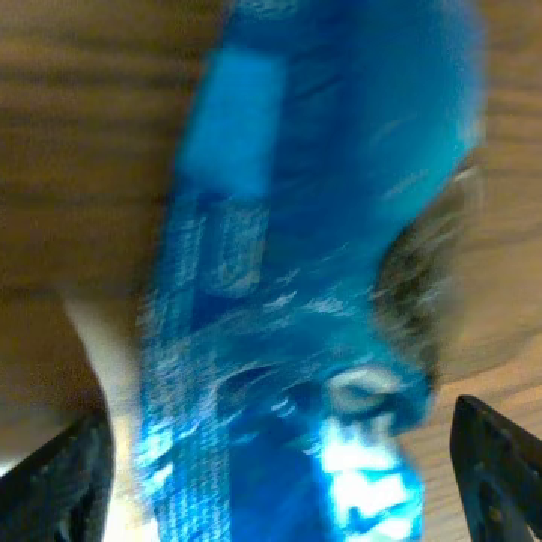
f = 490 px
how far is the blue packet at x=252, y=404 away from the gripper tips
1.0 centimetres

